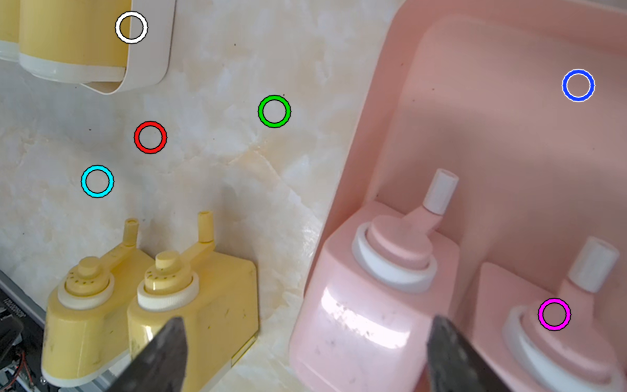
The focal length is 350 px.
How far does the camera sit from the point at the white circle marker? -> The distance from the camera to the point at the white circle marker is 22 cm.
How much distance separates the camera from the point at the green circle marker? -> The depth of the point at the green circle marker is 23 cm.
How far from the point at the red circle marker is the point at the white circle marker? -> As the crow flies, the point at the white circle marker to the point at the red circle marker is 10 cm.
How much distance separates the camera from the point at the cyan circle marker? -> The point at the cyan circle marker has a depth from the camera of 34 cm.
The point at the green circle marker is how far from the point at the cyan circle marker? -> A straight line from the point at the cyan circle marker to the point at the green circle marker would be 21 cm long.
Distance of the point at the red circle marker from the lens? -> Looking through the camera, the point at the red circle marker is about 29 cm away.
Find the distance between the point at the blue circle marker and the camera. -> The point at the blue circle marker is at a depth of 16 cm.
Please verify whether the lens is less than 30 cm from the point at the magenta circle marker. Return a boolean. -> True
